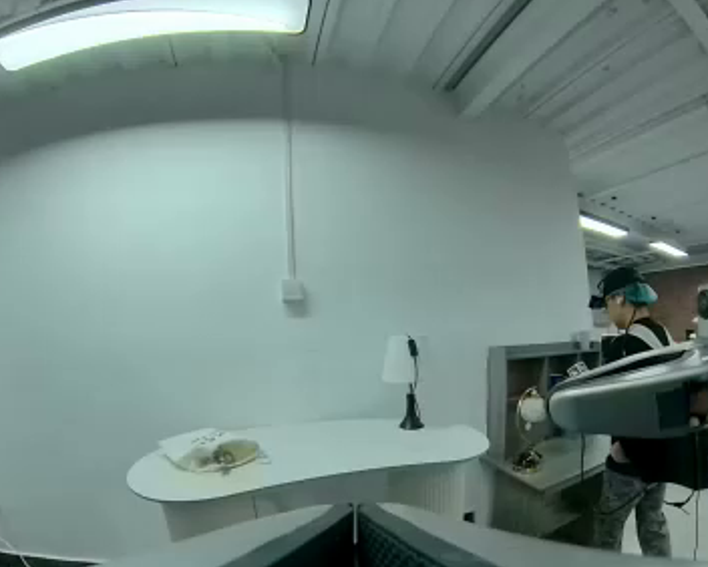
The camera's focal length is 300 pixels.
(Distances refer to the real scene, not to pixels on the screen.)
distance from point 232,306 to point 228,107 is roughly 1.0 meters
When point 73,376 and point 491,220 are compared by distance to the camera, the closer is point 73,376.
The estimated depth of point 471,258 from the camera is 1.6 meters.
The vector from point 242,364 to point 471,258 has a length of 1.2 meters.
